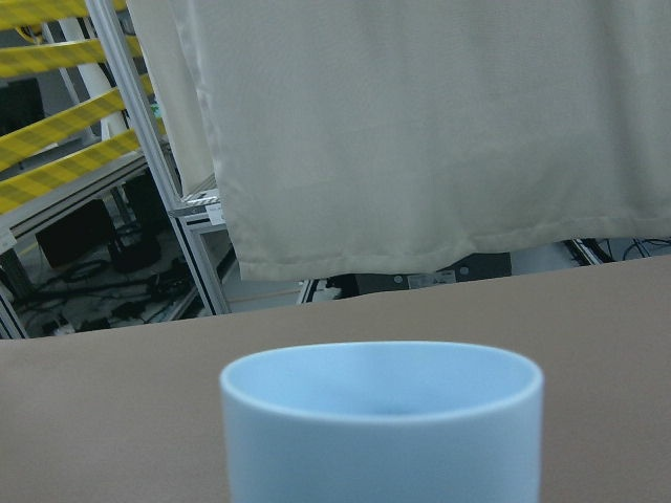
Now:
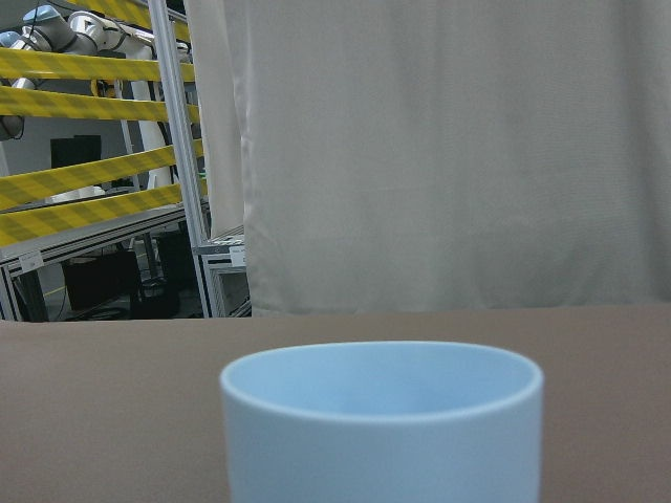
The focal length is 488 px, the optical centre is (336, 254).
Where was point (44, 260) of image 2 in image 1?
[16, 237]
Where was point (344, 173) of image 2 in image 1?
[311, 117]
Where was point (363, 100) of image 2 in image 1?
[321, 36]
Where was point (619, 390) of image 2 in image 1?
[606, 376]
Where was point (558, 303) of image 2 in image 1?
[535, 222]
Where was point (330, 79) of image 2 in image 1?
[283, 16]
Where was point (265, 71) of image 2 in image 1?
[211, 15]
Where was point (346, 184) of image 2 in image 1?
[315, 129]
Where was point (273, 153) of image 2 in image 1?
[233, 104]
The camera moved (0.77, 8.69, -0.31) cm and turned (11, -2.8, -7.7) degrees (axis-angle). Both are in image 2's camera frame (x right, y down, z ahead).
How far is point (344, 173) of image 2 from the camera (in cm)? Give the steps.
Match in image 1: (311, 117)
Lens distortion: small
With the camera's turn undone = (311, 117) rotated by (-11, 2.8, 7.7) degrees = (347, 213)
Shift in y = 213 − 173 = 40 px
Pixels from centre = 213 − 254 = -41 px
Depth = (focal length × move down − pixels from centre × move ahead) / shift = (488 × 8.69 − (-41) × (-0.31)) / 40 = (4240.72 − 12.71) / 40 = 4228.01 / 40 = 105.7 cm
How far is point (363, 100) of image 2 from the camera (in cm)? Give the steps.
Match in image 1: (321, 36)
Lens distortion: small
With the camera's turn undone = (321, 36) rotated by (-11, 2.8, 7.7) degrees = (367, 142)
Shift in y = 142 − 100 = 42 px
Pixels from centre = 142 − 254 = -112 px
Depth = (focal length × move down − pixels from centre × move ahead) / shift = (488 × 8.69 − (-112) × (-0.31)) / 42 = (4240.72 − 34.72) / 42 = 4206 / 42 = 100.1 cm
